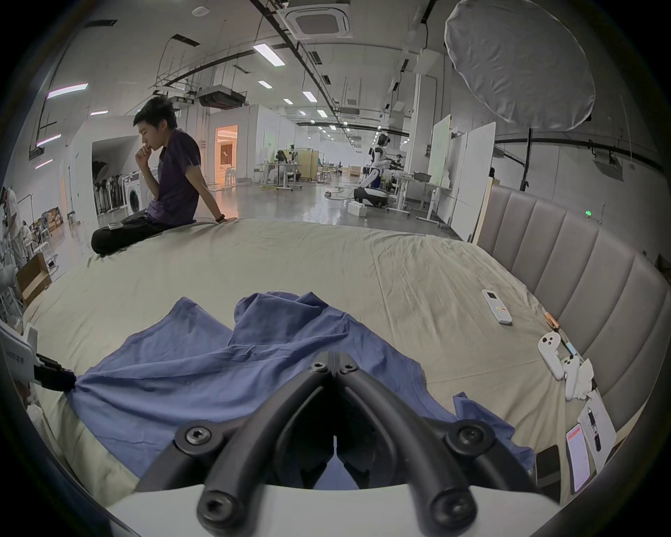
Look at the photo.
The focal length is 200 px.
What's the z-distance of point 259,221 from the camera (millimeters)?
899
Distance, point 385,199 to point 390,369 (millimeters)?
3929
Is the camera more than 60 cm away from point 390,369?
No
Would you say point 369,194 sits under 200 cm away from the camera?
No
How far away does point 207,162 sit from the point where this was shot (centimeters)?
528.9
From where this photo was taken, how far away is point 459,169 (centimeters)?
269.9
